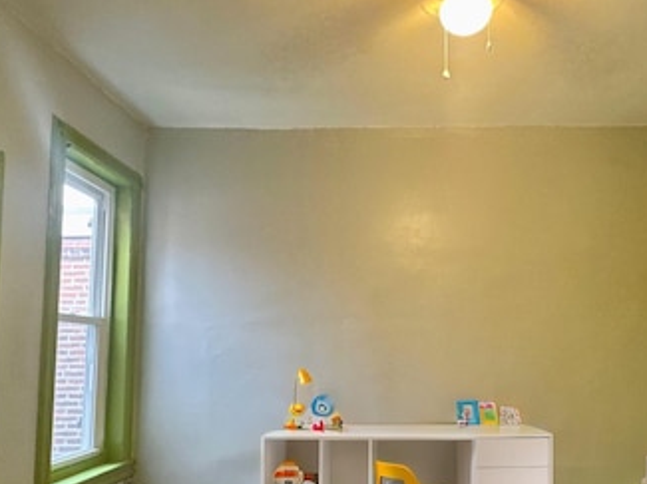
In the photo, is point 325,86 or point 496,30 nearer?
point 496,30

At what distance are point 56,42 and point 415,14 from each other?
169 cm

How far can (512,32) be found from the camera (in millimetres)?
2842

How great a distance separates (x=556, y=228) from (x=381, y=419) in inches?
64.5

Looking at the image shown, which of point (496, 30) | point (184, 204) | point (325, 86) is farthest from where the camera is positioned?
point (184, 204)

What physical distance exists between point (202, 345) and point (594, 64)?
2.74 meters

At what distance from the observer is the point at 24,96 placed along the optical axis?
2996 millimetres

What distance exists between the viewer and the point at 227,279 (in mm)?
4016

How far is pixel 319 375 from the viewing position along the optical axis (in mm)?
3857

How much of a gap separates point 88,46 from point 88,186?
889 millimetres

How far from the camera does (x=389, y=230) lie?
397cm

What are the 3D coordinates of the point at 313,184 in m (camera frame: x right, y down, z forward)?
(-0.04, -0.35, 4.07)

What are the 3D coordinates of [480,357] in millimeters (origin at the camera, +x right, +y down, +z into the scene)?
(993, 727, 3753)

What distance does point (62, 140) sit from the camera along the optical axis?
3.27 metres

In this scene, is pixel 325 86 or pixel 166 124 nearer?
pixel 325 86

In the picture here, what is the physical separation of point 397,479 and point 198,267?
1.83 metres

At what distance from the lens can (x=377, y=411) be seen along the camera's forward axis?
3764 mm

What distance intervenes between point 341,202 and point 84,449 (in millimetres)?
2097

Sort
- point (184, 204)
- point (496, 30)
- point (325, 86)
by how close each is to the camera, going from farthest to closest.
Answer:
1. point (184, 204)
2. point (325, 86)
3. point (496, 30)

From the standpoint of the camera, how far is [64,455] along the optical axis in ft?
11.0

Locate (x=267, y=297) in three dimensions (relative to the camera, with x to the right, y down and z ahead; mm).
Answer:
(-336, 367, 3972)

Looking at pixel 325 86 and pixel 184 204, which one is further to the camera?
pixel 184 204

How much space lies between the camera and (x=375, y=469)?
324cm
